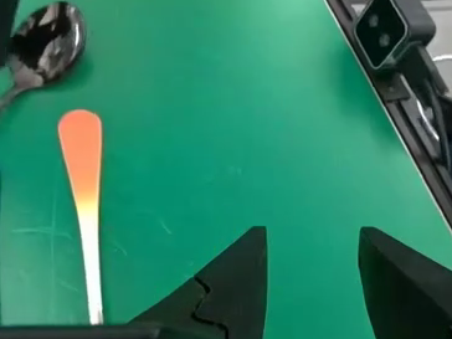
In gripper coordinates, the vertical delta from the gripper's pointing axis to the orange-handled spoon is 5 millimetres up.
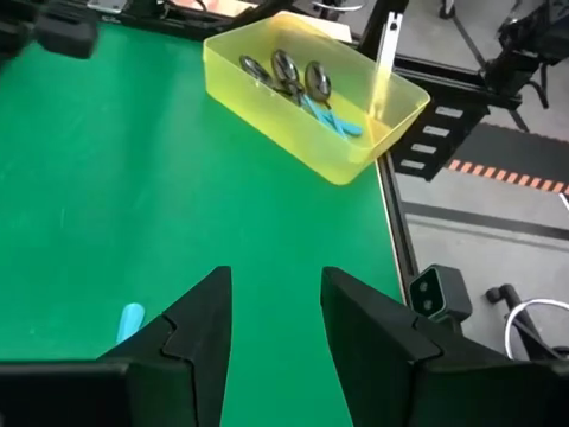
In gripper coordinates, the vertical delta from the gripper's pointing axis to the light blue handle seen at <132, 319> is 128 millimetres down.
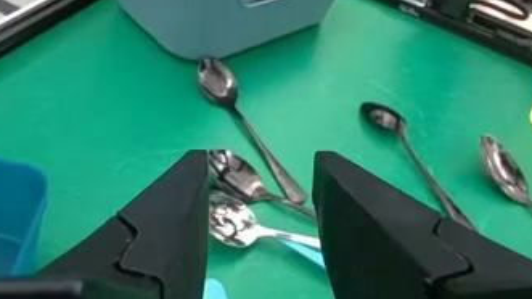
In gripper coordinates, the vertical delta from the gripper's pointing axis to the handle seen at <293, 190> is 170 millimetres down.
